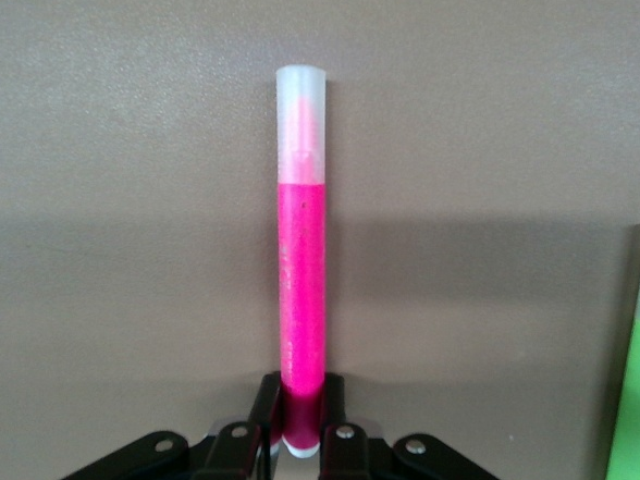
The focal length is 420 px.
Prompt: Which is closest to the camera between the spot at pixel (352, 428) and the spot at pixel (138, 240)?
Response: Comparing how far the spot at pixel (352, 428) and the spot at pixel (138, 240) are from the camera, the nearer is the spot at pixel (352, 428).

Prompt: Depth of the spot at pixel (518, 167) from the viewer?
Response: The spot at pixel (518, 167) is at a depth of 5.5 inches.

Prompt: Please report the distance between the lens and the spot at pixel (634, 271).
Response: In this image, the depth of the spot at pixel (634, 271) is roughly 5.7 inches.

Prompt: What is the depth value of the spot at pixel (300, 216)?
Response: The scene depth at the spot at pixel (300, 216) is 5.2 inches.

